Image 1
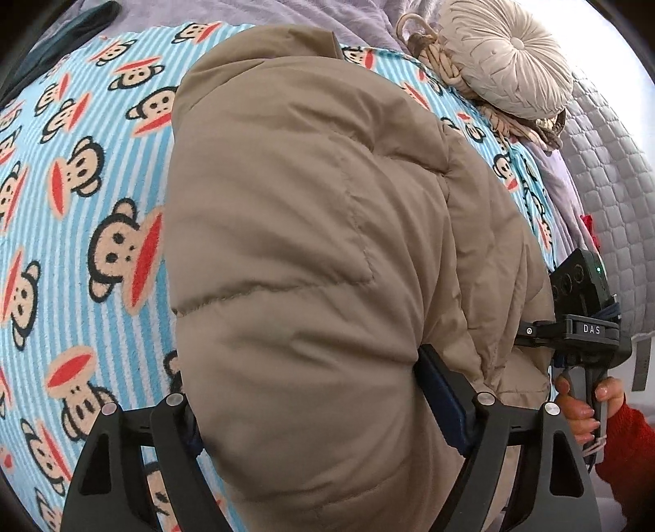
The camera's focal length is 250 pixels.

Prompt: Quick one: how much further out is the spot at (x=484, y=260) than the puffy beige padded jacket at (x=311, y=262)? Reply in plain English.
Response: 4.0 centimetres more distance.

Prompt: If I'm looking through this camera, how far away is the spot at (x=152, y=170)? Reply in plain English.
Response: The camera is 16.1 centimetres from the spot at (x=152, y=170).

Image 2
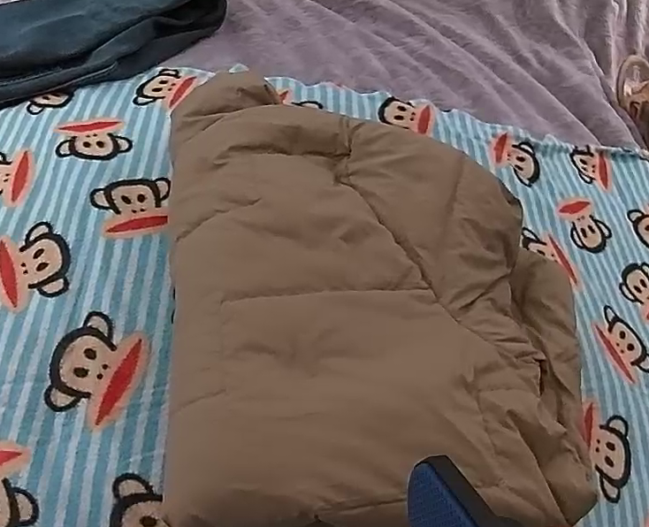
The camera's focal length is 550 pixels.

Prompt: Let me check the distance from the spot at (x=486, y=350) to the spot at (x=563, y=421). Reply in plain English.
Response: 8.8 centimetres or so.

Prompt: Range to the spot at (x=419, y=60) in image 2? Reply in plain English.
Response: It's 75.1 centimetres away.

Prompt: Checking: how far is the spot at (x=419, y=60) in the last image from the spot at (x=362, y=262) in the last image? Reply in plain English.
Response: ~52.4 centimetres

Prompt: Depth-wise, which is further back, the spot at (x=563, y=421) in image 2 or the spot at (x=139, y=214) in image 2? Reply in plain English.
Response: I think the spot at (x=139, y=214) in image 2.

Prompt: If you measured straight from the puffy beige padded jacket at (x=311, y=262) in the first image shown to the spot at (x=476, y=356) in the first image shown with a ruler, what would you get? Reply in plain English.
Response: Approximately 8.8 centimetres.

